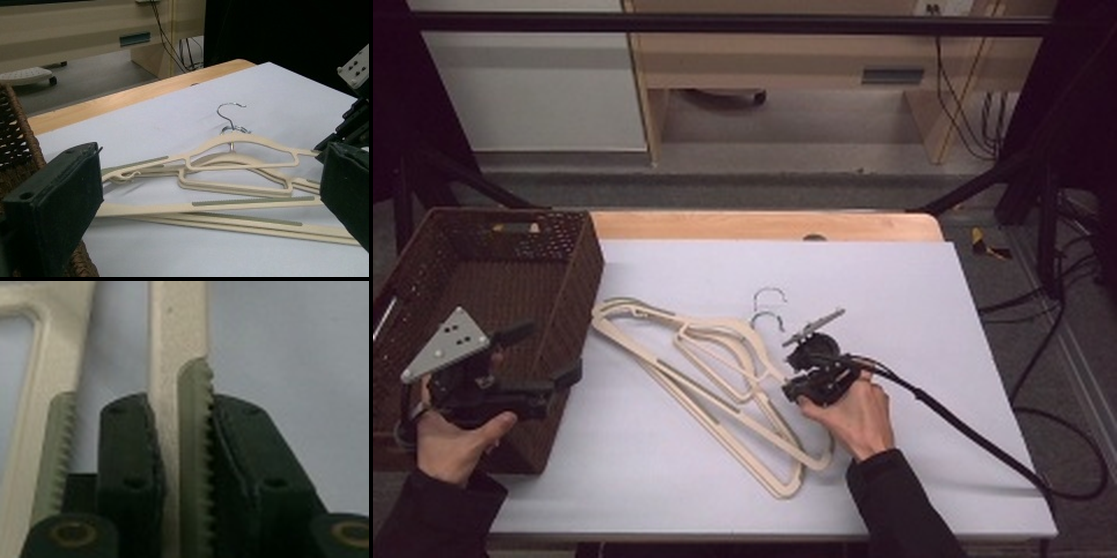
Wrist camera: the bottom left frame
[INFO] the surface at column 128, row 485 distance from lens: 7 centimetres
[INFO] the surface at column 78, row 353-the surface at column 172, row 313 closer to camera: the surface at column 172, row 313
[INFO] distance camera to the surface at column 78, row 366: 14 centimetres
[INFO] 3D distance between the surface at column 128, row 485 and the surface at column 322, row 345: 8 centimetres
